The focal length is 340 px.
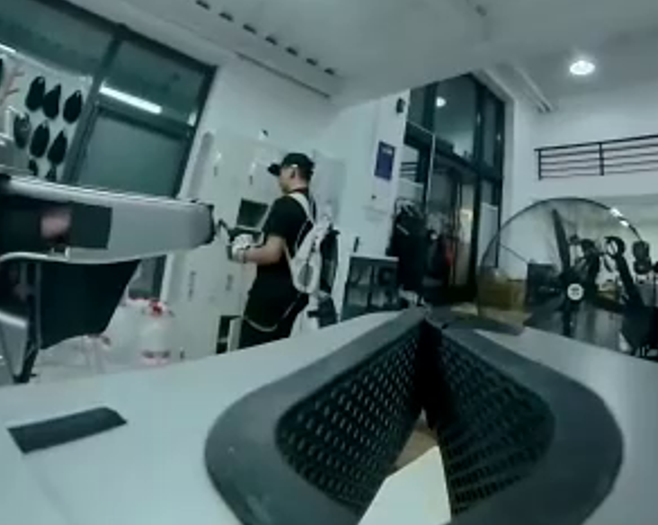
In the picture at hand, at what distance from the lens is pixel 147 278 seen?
293.1 centimetres

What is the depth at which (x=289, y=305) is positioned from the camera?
205.3 cm

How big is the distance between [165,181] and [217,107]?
793 millimetres

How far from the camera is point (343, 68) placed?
10.114 feet

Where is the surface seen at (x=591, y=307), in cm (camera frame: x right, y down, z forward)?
(101.8, 25.3, 115.3)

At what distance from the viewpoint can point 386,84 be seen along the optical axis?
281.2cm

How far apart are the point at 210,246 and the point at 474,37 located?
97.08 inches

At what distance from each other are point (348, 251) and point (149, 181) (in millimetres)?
1890

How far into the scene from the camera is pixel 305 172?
201.4 cm

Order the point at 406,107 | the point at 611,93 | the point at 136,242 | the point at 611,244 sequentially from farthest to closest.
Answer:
the point at 611,93
the point at 406,107
the point at 611,244
the point at 136,242

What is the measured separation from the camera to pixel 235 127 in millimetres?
2967

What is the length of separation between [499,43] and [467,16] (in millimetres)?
310

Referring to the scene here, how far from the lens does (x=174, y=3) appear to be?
90.99 inches

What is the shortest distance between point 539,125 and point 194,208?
825.0 cm

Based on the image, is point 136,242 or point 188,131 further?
point 188,131

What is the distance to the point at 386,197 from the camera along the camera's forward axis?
407.2 centimetres

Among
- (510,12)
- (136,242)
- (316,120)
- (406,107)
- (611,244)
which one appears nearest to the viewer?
(136,242)

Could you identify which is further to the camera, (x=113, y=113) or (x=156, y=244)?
(x=113, y=113)

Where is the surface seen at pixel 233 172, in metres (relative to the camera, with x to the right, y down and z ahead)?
(-0.751, -0.653, 2.611)

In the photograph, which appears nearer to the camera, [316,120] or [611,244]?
[611,244]

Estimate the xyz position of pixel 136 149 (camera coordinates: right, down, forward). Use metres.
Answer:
(-1.705, -0.852, 2.807)

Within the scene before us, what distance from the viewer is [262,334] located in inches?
83.74

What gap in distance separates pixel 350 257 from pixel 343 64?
193.0 cm
